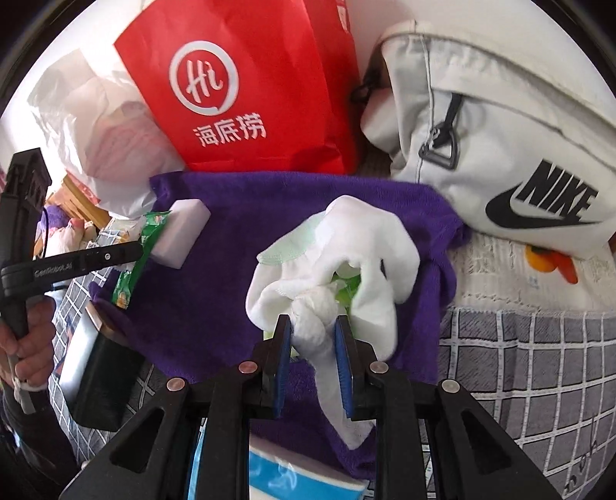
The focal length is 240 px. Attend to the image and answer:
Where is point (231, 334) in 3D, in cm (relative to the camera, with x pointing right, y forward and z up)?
(-6.6, 18.0, -5.9)

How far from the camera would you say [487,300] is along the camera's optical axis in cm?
15.1

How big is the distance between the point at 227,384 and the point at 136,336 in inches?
6.44

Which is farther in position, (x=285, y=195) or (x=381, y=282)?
(x=285, y=195)

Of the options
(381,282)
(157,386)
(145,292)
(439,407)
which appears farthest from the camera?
(145,292)

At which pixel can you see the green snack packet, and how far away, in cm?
[148,239], 21.9 cm

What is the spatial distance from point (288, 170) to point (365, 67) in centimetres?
14.9

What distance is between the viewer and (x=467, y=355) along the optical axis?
133 mm

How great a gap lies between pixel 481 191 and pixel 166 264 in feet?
1.017

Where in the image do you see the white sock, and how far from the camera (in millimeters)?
(362, 250), 111 millimeters

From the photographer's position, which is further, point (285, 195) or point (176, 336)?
point (285, 195)

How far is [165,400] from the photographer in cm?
5.4

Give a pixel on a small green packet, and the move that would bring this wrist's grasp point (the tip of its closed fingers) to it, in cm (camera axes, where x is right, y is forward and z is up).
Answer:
(347, 292), offset (1.6, -1.2, 2.1)

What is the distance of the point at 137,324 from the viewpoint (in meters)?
0.181

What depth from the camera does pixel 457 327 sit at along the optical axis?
0.479 feet

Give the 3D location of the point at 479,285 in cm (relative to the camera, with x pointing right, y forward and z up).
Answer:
(13.7, 16.0, -2.0)

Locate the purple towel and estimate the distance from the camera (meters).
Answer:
(216, 292), 0.205 meters

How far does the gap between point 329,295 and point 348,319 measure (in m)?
0.015

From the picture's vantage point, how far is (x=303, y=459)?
8.3 cm

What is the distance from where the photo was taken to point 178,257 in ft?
0.745

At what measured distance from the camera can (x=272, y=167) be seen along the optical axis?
0.760ft
